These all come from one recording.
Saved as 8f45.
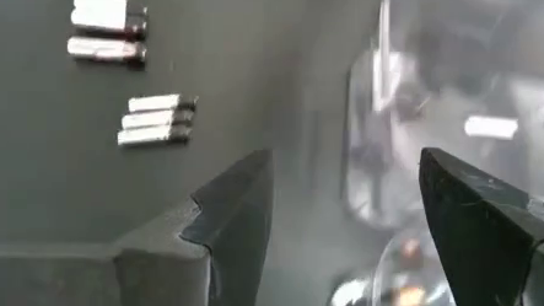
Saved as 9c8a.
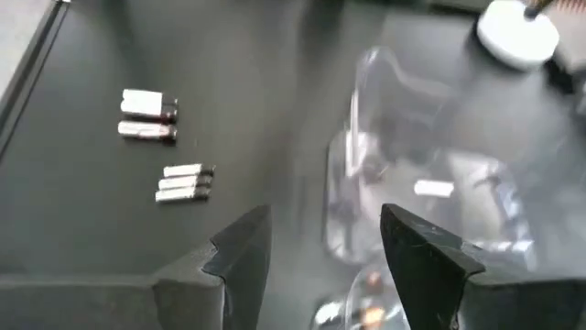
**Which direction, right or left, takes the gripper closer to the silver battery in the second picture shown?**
left

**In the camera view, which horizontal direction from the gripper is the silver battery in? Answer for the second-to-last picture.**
left

